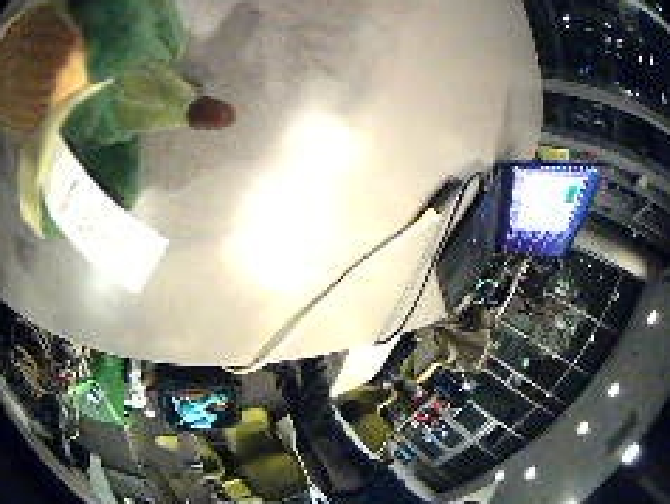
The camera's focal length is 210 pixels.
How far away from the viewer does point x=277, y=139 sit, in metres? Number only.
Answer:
0.114
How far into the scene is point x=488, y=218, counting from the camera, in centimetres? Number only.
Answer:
38.0
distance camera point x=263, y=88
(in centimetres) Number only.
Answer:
9.3
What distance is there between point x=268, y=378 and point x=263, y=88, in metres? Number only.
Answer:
1.729
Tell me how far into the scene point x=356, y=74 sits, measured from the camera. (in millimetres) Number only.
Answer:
116
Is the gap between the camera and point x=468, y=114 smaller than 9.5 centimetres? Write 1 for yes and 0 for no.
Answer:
0
